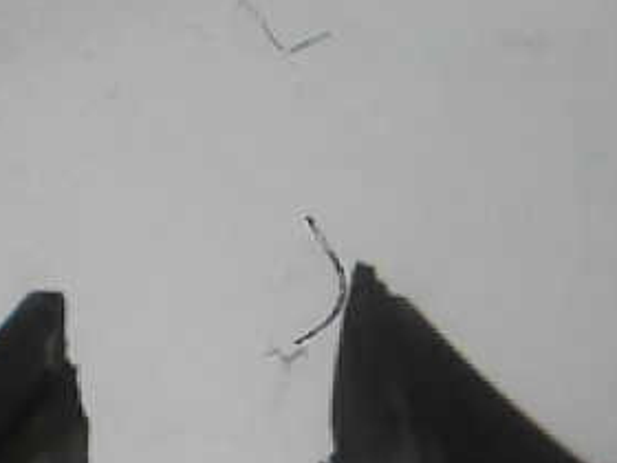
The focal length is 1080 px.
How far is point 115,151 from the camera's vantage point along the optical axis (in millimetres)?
352

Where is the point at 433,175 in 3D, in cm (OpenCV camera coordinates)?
(4.1, -1.9, 36.2)

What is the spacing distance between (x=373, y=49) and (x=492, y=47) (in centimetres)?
4.2

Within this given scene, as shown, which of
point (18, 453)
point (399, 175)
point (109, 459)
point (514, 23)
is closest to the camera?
point (18, 453)

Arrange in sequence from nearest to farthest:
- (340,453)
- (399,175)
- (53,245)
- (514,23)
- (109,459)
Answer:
(340,453) < (109,459) < (53,245) < (399,175) < (514,23)

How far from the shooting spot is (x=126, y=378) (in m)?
0.327

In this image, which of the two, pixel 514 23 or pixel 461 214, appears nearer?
pixel 461 214

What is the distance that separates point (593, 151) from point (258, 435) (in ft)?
0.485

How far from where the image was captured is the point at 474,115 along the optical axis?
37.2 centimetres

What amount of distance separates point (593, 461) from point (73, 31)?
21.5 cm

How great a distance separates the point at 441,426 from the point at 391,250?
25.8cm

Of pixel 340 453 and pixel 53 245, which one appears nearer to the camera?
pixel 340 453

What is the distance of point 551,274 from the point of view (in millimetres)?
354

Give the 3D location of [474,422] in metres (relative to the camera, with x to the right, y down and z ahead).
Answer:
(0.014, 0.016, 0.095)

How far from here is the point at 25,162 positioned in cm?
34.7

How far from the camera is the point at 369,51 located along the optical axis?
37.6 cm

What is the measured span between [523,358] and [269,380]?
3.08 inches

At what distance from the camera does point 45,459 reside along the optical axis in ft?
0.334

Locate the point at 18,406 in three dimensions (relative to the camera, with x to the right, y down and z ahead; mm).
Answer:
(-25, 15, 94)

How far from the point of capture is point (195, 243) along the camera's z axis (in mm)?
344

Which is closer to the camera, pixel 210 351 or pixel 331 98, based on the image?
pixel 210 351

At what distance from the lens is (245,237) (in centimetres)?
34.7

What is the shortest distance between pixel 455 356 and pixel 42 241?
9.84 inches
